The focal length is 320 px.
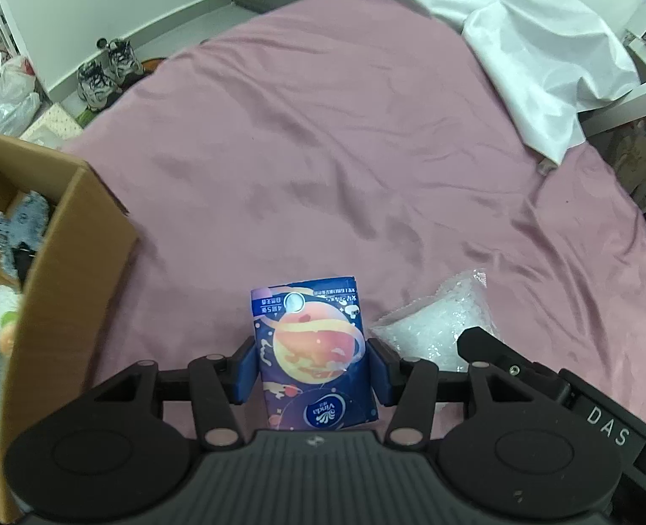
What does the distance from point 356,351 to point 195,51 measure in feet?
1.061

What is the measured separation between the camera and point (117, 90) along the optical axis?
72.2 centimetres

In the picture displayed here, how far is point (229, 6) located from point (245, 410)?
1.591 m

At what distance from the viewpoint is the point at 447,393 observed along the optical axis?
0.090m

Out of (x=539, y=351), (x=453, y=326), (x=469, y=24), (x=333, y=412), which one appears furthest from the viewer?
(x=469, y=24)

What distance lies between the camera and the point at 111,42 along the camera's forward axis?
0.697 meters

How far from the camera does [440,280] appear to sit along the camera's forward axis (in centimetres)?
20.7

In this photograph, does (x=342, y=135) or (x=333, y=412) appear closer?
(x=333, y=412)

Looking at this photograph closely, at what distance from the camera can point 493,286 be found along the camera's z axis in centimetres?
21.5

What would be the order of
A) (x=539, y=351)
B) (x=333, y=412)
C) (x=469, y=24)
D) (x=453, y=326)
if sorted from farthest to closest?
(x=469, y=24), (x=539, y=351), (x=453, y=326), (x=333, y=412)

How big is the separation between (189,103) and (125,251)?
0.146 metres

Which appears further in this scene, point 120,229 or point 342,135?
point 342,135

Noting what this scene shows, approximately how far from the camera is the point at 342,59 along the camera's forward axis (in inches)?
11.01

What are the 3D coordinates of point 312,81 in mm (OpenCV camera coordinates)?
(-9, -169, 260)

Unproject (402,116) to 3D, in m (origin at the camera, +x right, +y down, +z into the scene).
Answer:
(0.073, -0.134, 0.262)

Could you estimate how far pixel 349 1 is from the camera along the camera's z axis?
341 millimetres

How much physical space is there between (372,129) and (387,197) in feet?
0.232

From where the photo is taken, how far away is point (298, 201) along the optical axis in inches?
8.35

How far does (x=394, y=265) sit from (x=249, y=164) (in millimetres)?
124

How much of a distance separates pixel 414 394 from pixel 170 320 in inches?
6.14

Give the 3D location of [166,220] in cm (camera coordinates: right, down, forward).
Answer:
(-10.7, -3.0, 19.7)

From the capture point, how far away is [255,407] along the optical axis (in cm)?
16.6

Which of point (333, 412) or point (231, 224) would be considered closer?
point (333, 412)
